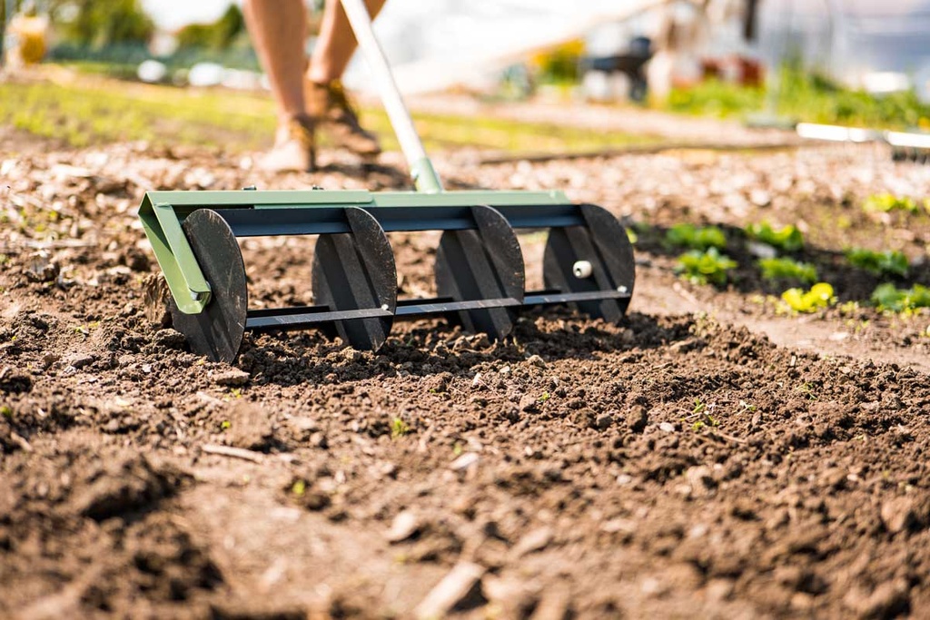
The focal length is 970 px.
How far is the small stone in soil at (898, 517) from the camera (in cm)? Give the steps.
Edges: (898, 496), (898, 533)
Real size ≈ 7.9 cm
Size in the image = 533 − 496 = 37 px
Depth = focal length × real size / size in the image = 970 × 7.9 / 37 = 207.1 cm
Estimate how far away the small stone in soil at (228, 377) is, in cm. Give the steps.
Edges: (211, 377), (249, 377)
Real size ≈ 10.5 cm
Size in the image = 249 − 211 = 38 px
Depth = focal length × real size / size in the image = 970 × 10.5 / 38 = 268.0 cm
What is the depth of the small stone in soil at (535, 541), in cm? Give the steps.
Edges: (513, 549), (553, 533)
Real size ≈ 8.5 cm
Size in the image = √((553 − 513)² + (549 − 533)²) = 43 px
Depth = focal length × real size / size in the image = 970 × 8.5 / 43 = 191.7 cm
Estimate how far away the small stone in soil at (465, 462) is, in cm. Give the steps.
Edges: (451, 469), (477, 454)
Real size ≈ 7.1 cm
Size in the image = √((477 − 451)² + (469 − 454)²) = 30 px
Depth = focal length × real size / size in the image = 970 × 7.1 / 30 = 229.6 cm
